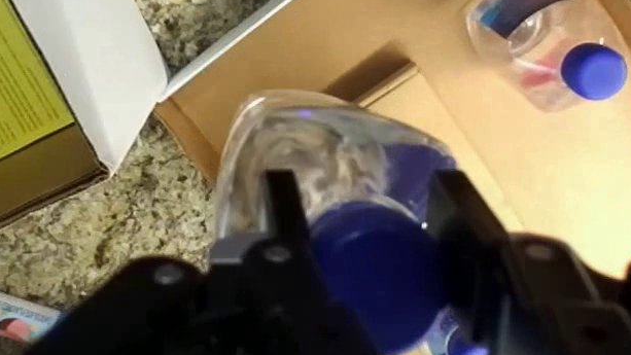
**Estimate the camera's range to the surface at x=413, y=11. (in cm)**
It's 59.5 centimeters away.

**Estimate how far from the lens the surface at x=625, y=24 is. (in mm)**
594 millimeters from the camera.

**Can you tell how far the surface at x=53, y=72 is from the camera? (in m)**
Estimated at 0.340 meters.

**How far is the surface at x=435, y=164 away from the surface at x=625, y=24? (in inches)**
Best guess: 18.2 inches.

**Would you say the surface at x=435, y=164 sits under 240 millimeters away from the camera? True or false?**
true

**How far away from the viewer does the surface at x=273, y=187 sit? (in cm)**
15.9 centimeters from the camera.

